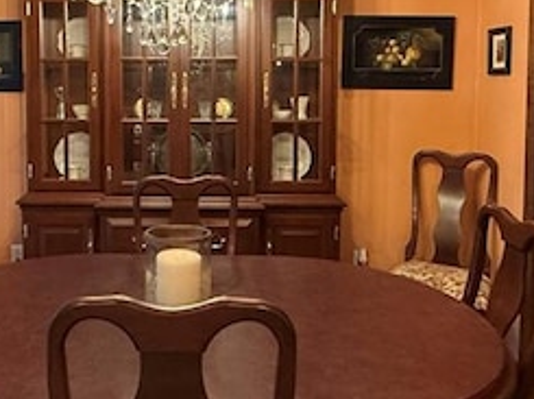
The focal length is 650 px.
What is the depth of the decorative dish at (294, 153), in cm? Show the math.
Edges: (289, 132), (289, 182)
Actual size ≈ 26.5 cm
Size in the image = 182 − 132 = 50 px
Distance from the camera = focal length × actual size ÷ size in the image = 650 × 26.5 ÷ 50 = 344.5 cm
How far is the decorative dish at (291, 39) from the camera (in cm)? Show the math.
Edges: (290, 16), (290, 57)
Actual size ≈ 22.0 cm
Size in the image = 57 − 16 = 41 px
Distance from the camera = focal length × actual size ÷ size in the image = 650 × 22.0 ÷ 41 = 348.8 cm
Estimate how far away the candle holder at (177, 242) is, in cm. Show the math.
Edges: (176, 223), (176, 306)
Actual size ≈ 19.6 cm
Size in the image = 306 − 223 = 83 px
Distance from the camera = focal length × actual size ÷ size in the image = 650 × 19.6 ÷ 83 = 153.5 cm
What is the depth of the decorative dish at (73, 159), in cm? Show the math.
Edges: (72, 131), (72, 181)
Actual size ≈ 26.9 cm
Size in the image = 181 − 131 = 50 px
Distance from the camera = focal length × actual size ÷ size in the image = 650 × 26.9 ÷ 50 = 349.7 cm
